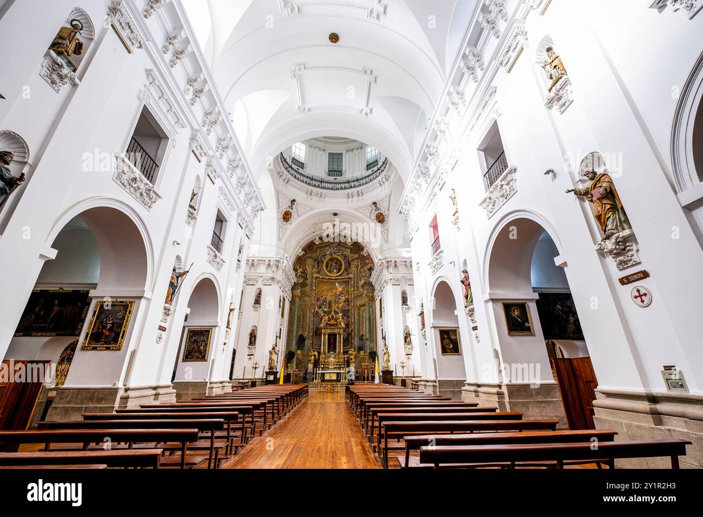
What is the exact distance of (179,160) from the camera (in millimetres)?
7062

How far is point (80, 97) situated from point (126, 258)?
2.98 meters

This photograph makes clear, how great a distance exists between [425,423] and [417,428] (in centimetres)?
11

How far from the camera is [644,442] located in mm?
2035

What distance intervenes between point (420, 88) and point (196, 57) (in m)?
6.71

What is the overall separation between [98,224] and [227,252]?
4.93 meters

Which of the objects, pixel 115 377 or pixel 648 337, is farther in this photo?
pixel 115 377

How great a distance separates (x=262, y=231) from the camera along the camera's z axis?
63.3ft

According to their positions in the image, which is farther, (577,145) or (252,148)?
(252,148)

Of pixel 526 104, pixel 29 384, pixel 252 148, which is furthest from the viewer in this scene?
pixel 252 148

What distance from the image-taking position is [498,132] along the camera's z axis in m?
6.63

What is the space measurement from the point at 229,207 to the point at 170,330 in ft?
16.5

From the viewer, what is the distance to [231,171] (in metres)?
10.0

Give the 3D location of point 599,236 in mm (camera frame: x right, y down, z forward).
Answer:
(3099, -280, 3684)

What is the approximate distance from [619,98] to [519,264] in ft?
11.9

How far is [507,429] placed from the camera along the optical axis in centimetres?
348

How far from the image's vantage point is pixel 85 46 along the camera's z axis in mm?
4309

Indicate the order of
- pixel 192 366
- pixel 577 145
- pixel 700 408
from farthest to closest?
pixel 192 366 → pixel 577 145 → pixel 700 408

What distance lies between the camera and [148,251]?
235 inches

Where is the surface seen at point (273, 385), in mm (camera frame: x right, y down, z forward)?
(-3776, 6128, 14273)

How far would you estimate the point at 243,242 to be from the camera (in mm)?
12125

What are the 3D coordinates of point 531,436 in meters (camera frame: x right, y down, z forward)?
(1.50, 1.48, 2.46)

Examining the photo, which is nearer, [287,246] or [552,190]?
[552,190]
